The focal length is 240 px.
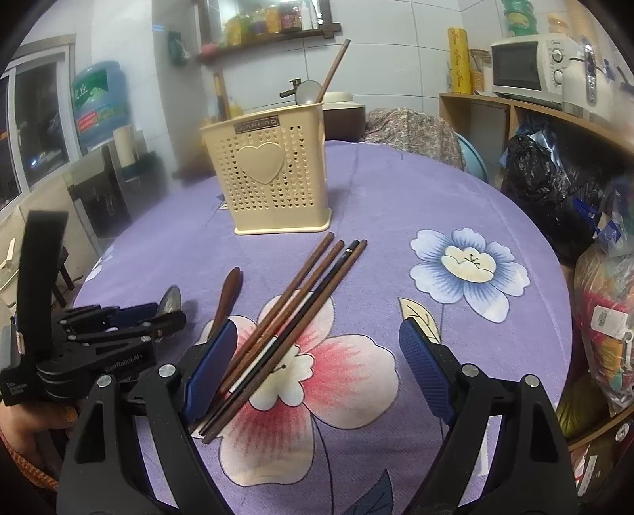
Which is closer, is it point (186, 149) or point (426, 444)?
point (426, 444)

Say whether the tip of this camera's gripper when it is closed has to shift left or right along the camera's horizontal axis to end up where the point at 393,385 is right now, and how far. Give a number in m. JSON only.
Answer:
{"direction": "right", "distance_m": 0.050}

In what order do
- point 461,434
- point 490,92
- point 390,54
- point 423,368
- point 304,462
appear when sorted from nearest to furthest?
1. point 461,434
2. point 423,368
3. point 304,462
4. point 490,92
5. point 390,54

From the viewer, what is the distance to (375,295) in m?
0.21

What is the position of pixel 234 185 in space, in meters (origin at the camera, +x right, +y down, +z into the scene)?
(-0.103, -0.086, 0.281)

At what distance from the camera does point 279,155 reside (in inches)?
9.78

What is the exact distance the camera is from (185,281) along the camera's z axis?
0.26m

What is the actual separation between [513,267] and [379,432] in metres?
0.22

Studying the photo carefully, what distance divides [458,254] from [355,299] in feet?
0.43

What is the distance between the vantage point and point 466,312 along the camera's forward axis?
6.94 inches

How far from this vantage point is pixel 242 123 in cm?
22.7

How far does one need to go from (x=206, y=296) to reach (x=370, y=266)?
0.563ft

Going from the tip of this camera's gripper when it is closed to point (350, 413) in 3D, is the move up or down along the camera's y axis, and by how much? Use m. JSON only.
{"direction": "down", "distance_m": 0.064}

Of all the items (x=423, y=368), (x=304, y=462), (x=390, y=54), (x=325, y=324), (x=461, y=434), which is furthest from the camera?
(x=390, y=54)

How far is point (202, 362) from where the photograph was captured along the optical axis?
0.252ft

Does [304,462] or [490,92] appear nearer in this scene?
[304,462]

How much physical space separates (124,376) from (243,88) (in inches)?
54.65

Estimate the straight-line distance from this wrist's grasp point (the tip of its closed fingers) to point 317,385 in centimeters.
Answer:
5.6

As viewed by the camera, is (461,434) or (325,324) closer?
(461,434)

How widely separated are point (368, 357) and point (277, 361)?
6.7 cm

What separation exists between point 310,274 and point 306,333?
0.233 feet

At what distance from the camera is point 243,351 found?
0.17 m

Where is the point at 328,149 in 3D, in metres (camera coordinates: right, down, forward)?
(0.028, -0.281, 0.602)

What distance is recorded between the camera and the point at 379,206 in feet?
1.11

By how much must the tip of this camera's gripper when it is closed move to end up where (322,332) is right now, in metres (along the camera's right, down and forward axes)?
(0.003, 0.024, 0.056)

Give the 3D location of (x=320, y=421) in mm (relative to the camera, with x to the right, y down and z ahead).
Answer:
(2, 105, 128)

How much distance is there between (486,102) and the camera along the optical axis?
2.099 ft
